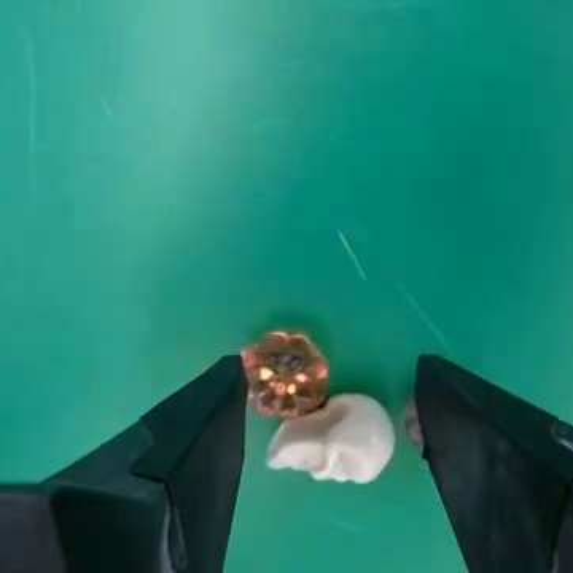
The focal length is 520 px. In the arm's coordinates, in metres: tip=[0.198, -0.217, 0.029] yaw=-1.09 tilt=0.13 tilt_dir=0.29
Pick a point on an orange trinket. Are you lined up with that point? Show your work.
Orange trinket: at (282, 370)
Spot straight below the gripper: (320, 342)
Error right in the picture: about -0.009 m
Error up in the picture: about -0.005 m
Picture right, in the arm's axes = (cos(yaw), sin(yaw)) = (cos(-1.09), sin(-1.09)) = (0.462, -0.887)
Picture up, in the arm's axes = (-sin(yaw), cos(yaw)) = (0.887, 0.462)
Move = error right * picture right + error up * picture up = -0.009 * (0.462, -0.887) + (-0.005) * (0.887, 0.462) = (-0.009, 0.006) m
Goal = tip + move = (0.198, -0.217) + (-0.009, 0.006) = (0.189, -0.211) m
Length of the move = sqrt((-0.009)^2 + 0.006^2) = 0.011 m
Lined up (within 0.02 m)? 0.011 < 0.02, so yes
